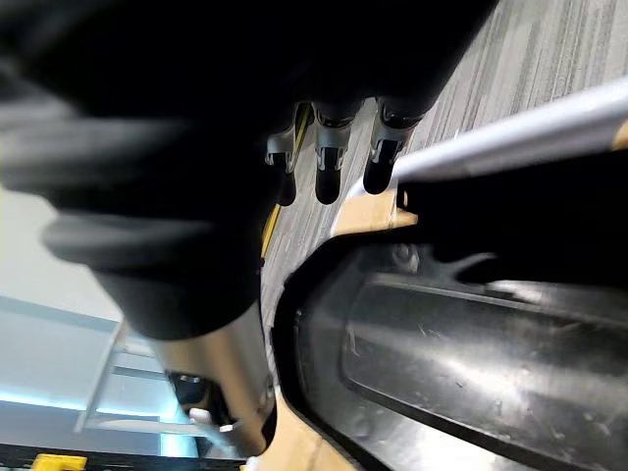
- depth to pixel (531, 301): 13.9cm
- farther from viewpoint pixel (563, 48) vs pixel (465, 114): pixel (465, 114)
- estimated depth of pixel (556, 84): 63.0cm
